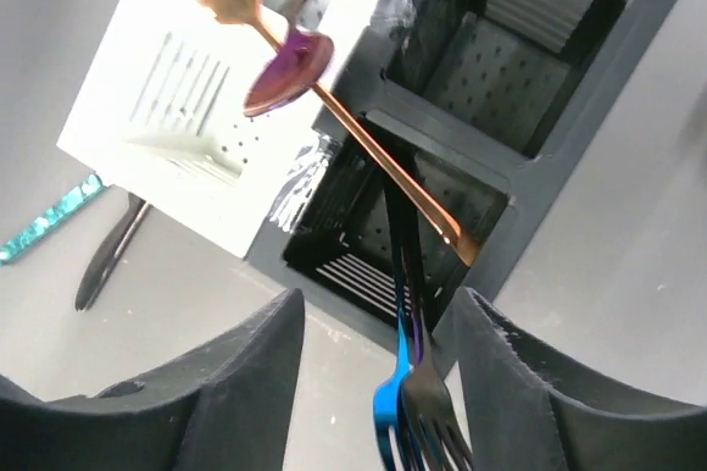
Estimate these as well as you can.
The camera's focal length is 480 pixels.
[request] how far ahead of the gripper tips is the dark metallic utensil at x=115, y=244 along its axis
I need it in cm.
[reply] 15.0
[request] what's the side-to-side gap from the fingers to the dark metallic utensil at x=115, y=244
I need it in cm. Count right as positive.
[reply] -20.9
